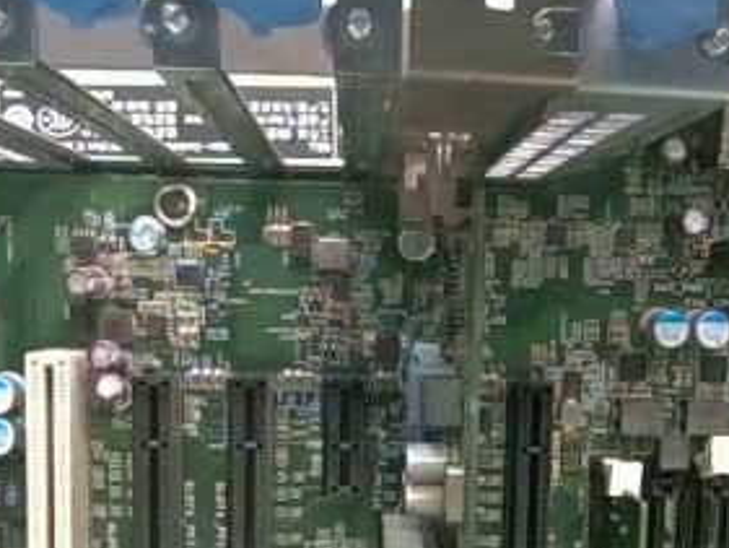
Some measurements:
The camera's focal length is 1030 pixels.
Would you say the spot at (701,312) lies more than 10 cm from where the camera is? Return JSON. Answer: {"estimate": true}
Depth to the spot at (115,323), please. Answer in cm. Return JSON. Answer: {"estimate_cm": 22.6}
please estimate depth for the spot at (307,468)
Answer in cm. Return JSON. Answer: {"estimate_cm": 22.6}
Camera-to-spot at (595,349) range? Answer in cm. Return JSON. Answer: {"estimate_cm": 22.7}
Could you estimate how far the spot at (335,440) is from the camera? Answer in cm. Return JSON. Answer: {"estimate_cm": 22.4}
